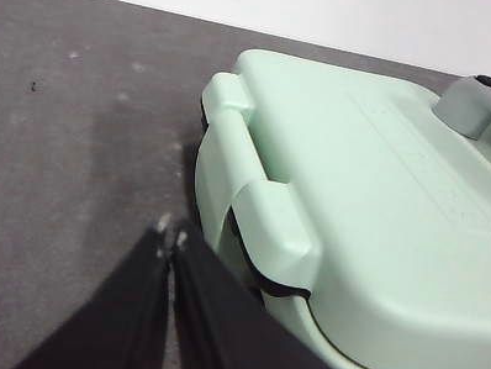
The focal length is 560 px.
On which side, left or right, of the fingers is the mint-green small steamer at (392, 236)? Right!
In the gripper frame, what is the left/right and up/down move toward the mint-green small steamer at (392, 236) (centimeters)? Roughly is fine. Shift 10 cm to the right and 7 cm down.
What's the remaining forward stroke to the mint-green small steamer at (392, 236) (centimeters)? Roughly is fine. I'd say 10 cm.
